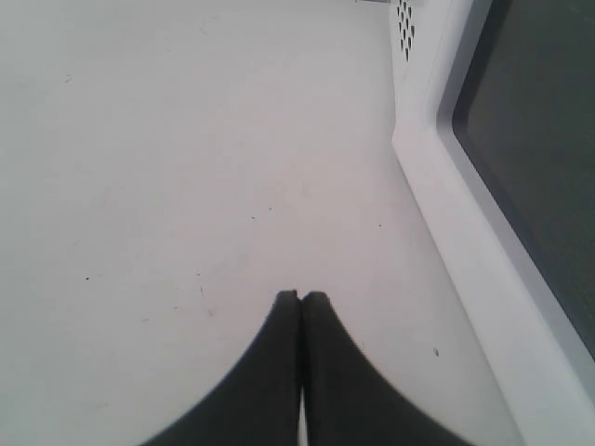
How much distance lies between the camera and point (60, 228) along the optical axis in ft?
0.99

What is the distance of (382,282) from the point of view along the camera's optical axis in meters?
0.29

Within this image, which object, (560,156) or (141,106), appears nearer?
(560,156)

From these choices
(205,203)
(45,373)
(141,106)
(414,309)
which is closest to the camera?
(45,373)

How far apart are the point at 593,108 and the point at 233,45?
0.42 metres

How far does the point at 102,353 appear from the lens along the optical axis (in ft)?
0.78

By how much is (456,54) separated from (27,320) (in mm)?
298

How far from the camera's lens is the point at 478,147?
276 millimetres

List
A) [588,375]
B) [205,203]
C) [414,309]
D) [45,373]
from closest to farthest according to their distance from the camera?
[588,375] < [45,373] < [414,309] < [205,203]

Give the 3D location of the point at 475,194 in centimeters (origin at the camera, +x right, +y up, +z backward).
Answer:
(10.0, 0.4, -25.6)

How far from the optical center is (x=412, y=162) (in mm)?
347

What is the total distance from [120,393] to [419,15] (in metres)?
0.33

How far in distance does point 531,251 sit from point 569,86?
78 mm

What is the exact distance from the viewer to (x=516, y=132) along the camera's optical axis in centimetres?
24.1

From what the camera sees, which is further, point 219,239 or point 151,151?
point 151,151

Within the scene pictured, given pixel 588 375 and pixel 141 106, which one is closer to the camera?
pixel 588 375

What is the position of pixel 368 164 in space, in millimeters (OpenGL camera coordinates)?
(61, 31, -381)

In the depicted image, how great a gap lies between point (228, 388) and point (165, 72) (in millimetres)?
446

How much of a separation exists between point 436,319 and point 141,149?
0.26m

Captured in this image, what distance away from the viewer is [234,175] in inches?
14.02

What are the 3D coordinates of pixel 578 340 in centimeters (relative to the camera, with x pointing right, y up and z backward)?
(11.7, -5.7, -19.2)

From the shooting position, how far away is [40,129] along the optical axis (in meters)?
0.38

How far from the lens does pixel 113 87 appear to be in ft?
1.44
